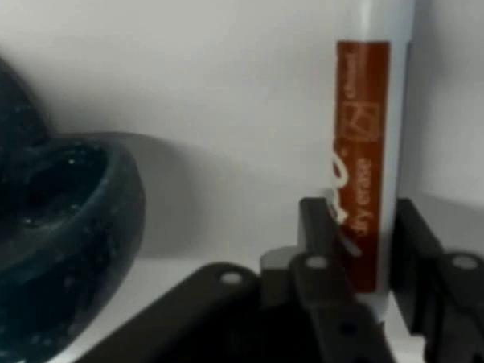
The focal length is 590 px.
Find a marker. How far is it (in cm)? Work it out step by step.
Pixel: (366, 121)
Edges: (333, 137), (400, 143)
Apparent size = sqrt((400 - 333)^2 + (143 - 137)^2) = 67 px
Real size: about 1.7 cm
Depth = focal length * real size / apparent size = 590 * 1.7 / 67 = 15.0 cm
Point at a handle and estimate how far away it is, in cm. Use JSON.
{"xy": [82, 294], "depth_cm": 13.2}
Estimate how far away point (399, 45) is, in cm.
14.8
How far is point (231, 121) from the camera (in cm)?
17.7
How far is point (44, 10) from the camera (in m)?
0.167
